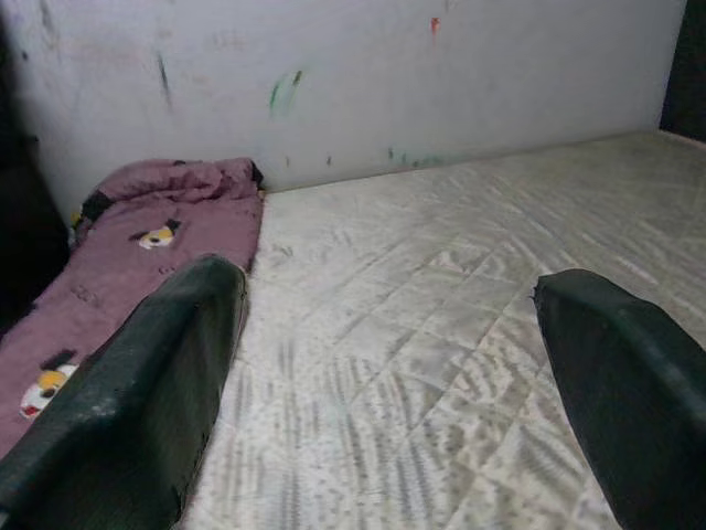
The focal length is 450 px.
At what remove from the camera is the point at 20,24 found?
1096 mm

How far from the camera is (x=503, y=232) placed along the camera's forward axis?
97.2cm

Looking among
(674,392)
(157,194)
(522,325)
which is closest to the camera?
(674,392)

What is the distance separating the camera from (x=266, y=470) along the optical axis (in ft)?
1.791

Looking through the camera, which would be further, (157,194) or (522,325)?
(157,194)

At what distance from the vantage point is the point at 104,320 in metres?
0.826

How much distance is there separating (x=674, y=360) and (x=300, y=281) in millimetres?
854

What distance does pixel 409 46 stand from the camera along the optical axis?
1233 millimetres

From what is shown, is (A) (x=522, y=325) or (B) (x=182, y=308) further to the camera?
(A) (x=522, y=325)

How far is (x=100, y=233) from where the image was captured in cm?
116.0

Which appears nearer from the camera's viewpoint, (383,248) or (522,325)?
(522,325)

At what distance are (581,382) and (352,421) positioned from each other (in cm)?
54.6

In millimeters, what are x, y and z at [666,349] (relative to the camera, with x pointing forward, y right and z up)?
(67, 47, -13)

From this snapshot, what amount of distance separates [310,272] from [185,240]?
342 mm

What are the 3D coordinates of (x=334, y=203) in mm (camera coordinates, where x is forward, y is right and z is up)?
(1221, -51, 153)

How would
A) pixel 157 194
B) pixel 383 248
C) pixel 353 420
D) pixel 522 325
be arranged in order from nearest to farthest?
pixel 353 420 → pixel 522 325 → pixel 383 248 → pixel 157 194

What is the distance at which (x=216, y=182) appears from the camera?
122.4 centimetres

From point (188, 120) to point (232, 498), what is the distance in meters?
1.031

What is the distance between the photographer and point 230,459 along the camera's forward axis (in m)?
0.566

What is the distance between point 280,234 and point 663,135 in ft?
3.956

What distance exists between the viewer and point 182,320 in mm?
70

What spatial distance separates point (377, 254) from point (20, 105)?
1.025 m

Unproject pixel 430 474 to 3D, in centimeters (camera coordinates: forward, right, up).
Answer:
(51.6, 8.9, -24.6)
